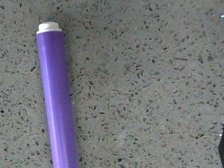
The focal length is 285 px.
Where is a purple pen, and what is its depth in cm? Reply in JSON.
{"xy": [58, 126], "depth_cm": 16.4}
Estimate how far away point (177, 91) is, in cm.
16.7
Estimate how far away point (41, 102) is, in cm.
17.5
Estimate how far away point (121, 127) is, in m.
0.171
